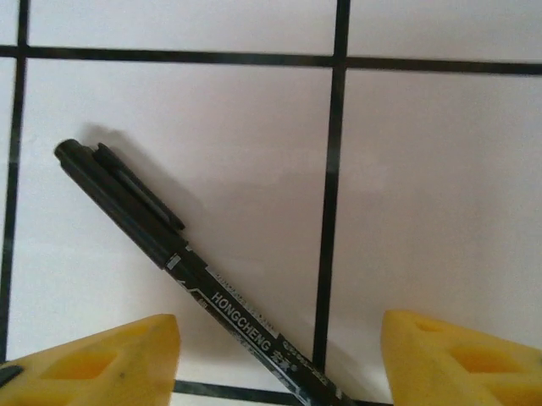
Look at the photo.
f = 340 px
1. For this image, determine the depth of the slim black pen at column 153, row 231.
Roughly 97 mm.
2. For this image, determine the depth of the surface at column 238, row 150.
Roughly 100 mm.
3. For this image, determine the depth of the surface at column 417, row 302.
Roughly 96 mm.
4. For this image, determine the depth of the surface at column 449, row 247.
Roughly 95 mm.
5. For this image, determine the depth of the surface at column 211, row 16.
Roughly 100 mm.
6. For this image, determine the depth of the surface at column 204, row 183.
Roughly 101 mm.
